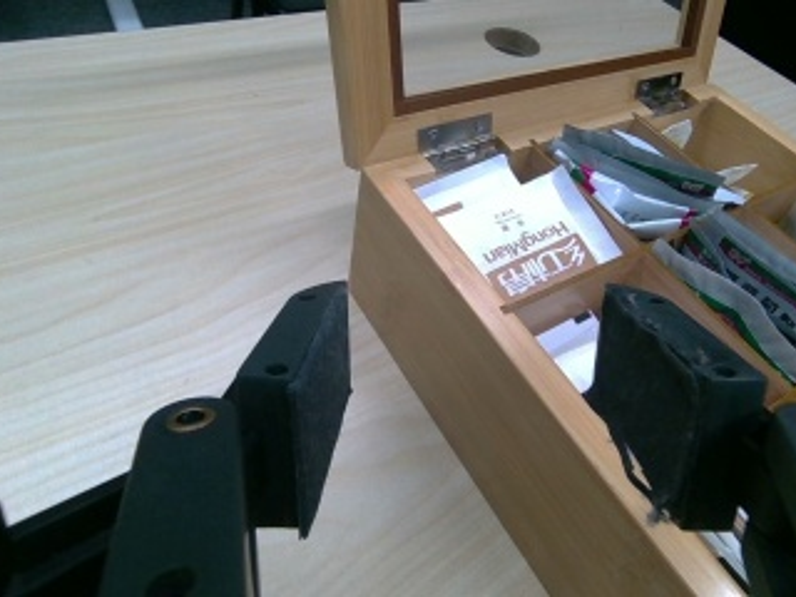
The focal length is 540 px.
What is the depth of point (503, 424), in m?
0.18
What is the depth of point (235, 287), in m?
0.25
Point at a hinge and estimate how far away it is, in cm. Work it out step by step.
Position in the image: (458, 143)
Opposite edges: (453, 124), (463, 165)
Span in the image = √((463 − 453)² + (165 − 124)²) = 42 px
Real span ≈ 1.8 cm
Distance from the camera = focal length × real span ÷ span in the image = 540 × 1.8 ÷ 42 = 23.1 cm
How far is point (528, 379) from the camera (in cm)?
15.9
